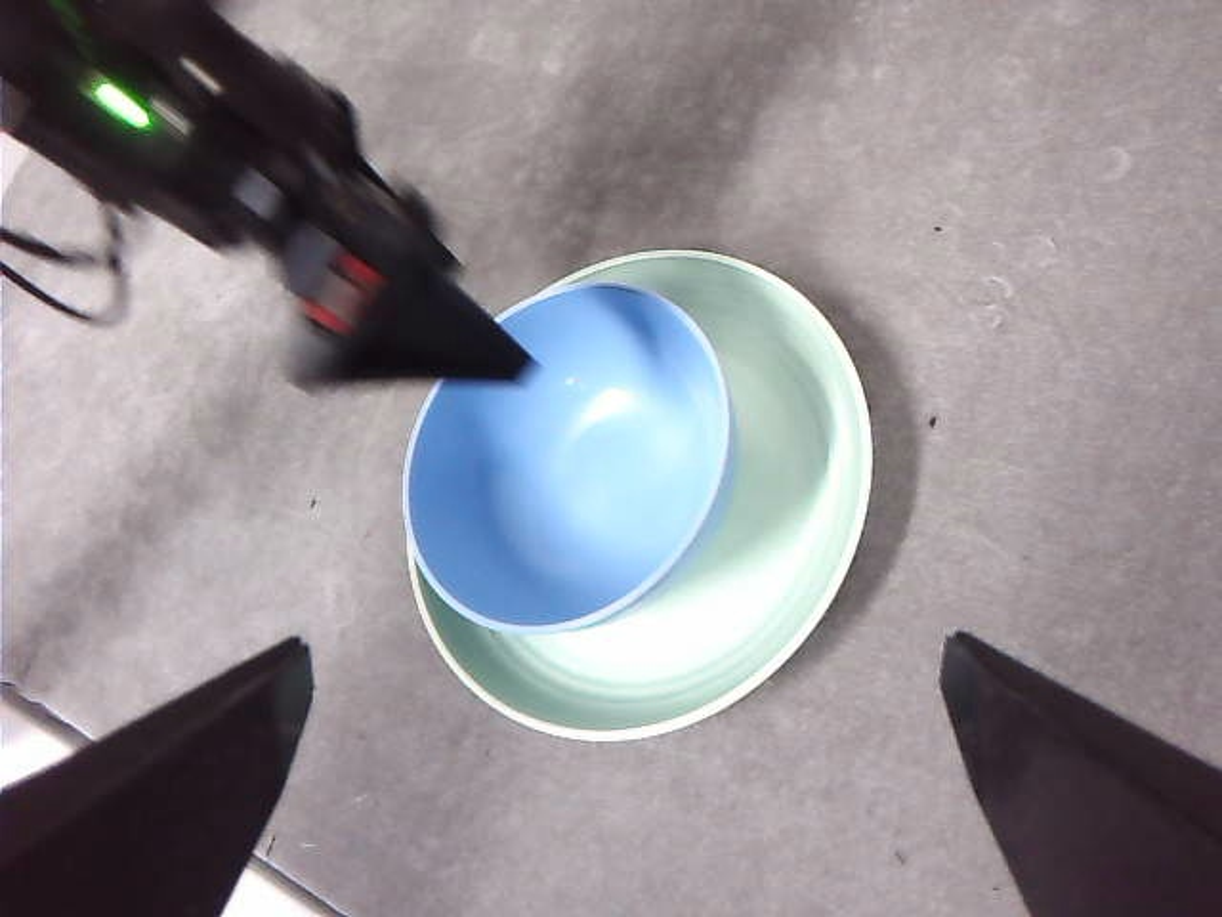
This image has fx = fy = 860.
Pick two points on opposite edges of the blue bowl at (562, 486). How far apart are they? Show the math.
Actual span ≈ 13.4 cm
Edge pixels: (442, 595), (695, 326)
Span in the image = sqrt((695 - 442)^2 + (595 - 326)^2) = 369 px
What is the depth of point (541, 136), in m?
0.466
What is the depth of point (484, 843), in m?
0.338
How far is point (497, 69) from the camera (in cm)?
50.1
